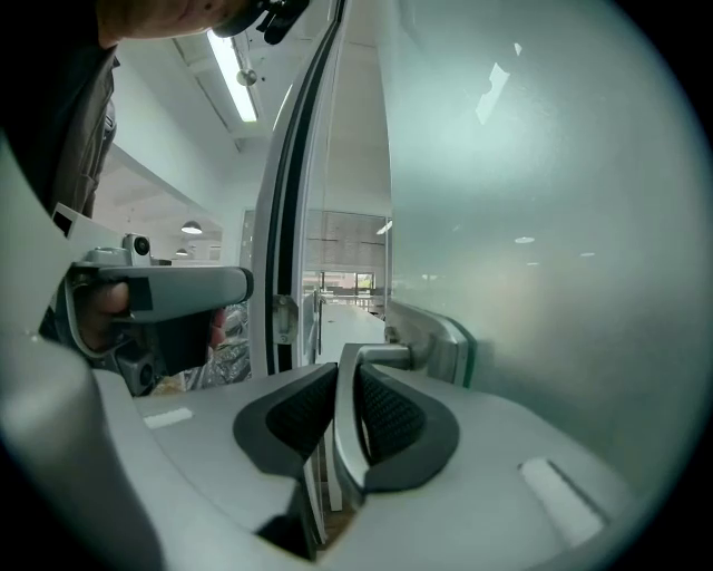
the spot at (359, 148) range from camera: 2.84 m.
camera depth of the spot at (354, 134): 2.57 m.
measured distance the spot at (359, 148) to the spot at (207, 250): 3.83 m.
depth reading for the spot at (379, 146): 2.83 m.
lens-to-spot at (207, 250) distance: 2.96 m.
